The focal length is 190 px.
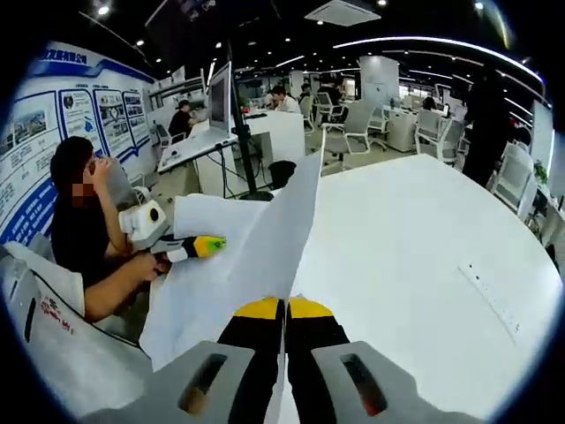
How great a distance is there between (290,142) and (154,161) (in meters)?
3.03

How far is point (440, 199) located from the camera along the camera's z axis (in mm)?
414

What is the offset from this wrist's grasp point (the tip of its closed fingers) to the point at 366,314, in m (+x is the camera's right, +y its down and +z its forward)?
(0.111, 0.091, 0.094)

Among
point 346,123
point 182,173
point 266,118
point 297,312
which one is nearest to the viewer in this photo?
point 297,312

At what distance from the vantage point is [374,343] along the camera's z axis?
0.604 feet

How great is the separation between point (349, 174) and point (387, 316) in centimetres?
45.3

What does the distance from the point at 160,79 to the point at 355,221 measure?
5.58 m

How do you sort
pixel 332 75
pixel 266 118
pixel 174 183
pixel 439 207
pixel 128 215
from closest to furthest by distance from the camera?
1. pixel 128 215
2. pixel 439 207
3. pixel 266 118
4. pixel 174 183
5. pixel 332 75

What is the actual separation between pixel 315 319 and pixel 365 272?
0.789ft

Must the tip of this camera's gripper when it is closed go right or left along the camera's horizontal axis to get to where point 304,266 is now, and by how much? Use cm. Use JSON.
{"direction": "right", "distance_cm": 2.5}

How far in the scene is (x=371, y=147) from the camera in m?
2.96

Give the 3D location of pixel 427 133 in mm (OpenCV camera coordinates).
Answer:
(2503, -1391, 2256)

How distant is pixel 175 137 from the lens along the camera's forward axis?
2771mm

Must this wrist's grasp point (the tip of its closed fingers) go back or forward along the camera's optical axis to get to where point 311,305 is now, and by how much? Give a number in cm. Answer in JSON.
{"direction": "back", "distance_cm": 3.4}

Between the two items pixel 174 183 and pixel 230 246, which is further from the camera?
pixel 174 183

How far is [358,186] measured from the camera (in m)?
0.50

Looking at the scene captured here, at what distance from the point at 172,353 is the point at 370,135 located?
3917 millimetres

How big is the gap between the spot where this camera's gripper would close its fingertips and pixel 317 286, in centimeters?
16.4

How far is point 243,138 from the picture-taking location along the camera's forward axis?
2.276 ft

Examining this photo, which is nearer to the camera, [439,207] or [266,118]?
[439,207]

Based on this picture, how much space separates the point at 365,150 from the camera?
181.1 centimetres

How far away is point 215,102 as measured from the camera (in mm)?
578

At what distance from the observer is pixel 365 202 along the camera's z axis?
0.44 m

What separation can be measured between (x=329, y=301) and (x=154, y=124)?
448.7 centimetres

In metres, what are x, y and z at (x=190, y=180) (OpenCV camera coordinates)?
(-1.409, -0.511, 2.551)

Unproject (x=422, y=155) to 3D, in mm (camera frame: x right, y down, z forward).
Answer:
(688, -288, 693)

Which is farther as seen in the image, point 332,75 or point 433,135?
point 332,75
